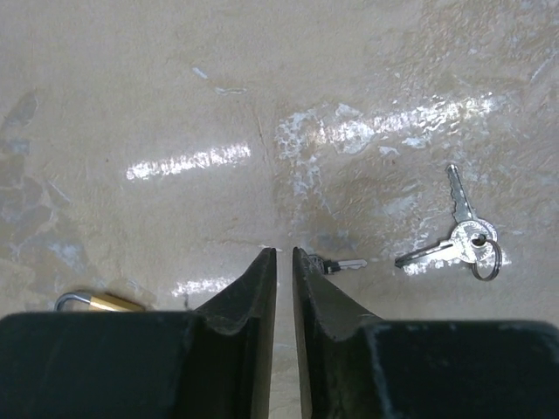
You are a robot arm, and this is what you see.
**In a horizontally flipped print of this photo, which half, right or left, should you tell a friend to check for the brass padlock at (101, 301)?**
right

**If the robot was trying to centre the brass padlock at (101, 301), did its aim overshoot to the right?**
yes

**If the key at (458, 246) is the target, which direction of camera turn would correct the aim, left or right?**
right

